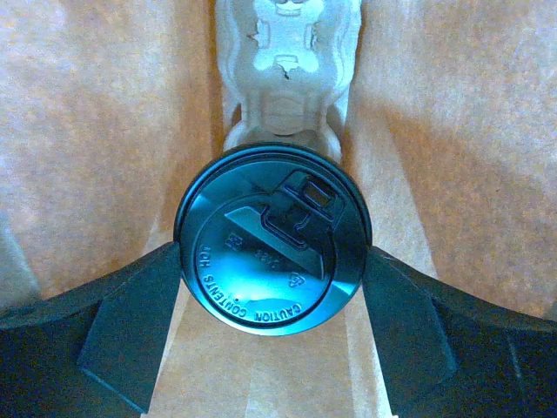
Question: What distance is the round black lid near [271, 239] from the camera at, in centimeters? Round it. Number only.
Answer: 14

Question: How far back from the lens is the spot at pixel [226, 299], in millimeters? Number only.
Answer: 146

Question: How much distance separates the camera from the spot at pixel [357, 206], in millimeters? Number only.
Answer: 140

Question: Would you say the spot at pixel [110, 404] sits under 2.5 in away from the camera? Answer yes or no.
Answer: no

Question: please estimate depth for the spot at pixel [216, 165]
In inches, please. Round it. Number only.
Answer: 5

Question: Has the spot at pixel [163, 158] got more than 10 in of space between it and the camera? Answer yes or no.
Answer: no

